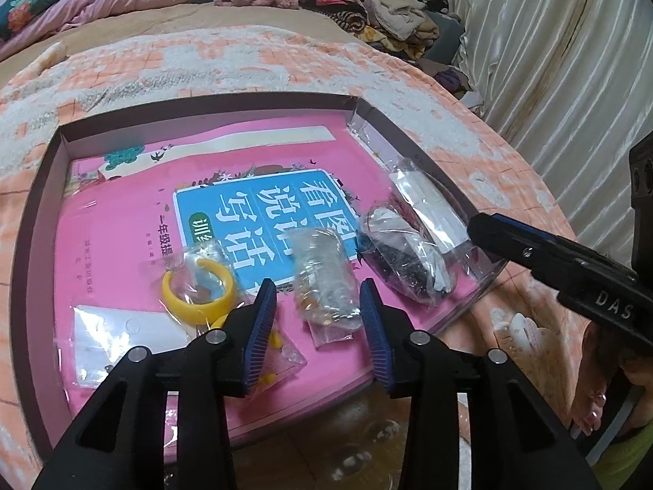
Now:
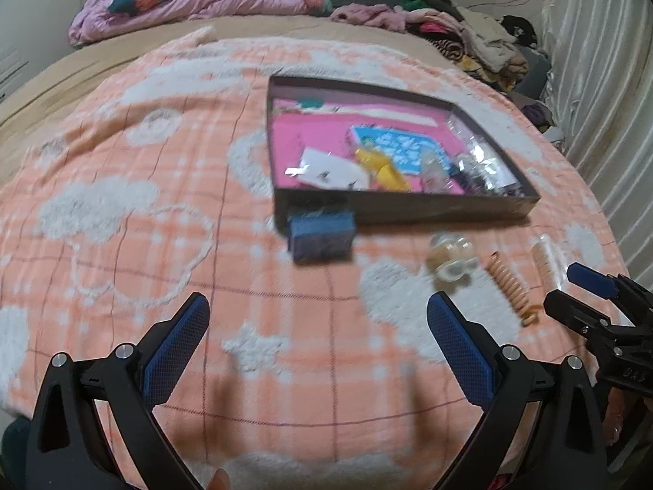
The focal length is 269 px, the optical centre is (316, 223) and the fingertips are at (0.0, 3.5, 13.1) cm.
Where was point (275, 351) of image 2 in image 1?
out of view
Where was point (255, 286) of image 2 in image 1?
out of view
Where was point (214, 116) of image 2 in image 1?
[2, 224]
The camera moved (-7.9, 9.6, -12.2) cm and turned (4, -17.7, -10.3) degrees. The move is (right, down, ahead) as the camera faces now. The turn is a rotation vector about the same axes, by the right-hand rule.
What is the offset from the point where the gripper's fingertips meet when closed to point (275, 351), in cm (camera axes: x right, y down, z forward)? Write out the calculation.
Same point in image 1: out of view, so can't triangulate
Depth ≈ 14.4 cm
Right of the camera ≈ -2.4 cm
Down from the camera ≈ 7.5 cm
Offset = (right, down, depth) - fingertips = (-2.4, 7.5, 14.4) - (0.0, 3.5, 13.1) = (-2.4, 4.0, 1.3) cm
Would the fingertips close on that exact spot? no
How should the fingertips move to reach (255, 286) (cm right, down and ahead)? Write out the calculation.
Same point in image 1: out of view, so can't triangulate
Depth ≈ 16.7 cm
Right of the camera ≈ -3.9 cm
Down from the camera ≈ 4.1 cm
Offset = (right, down, depth) - fingertips = (-3.9, 4.1, 16.7) - (0.0, 3.5, 13.1) = (-3.9, 0.6, 3.6) cm
Would the fingertips close on that exact spot? no
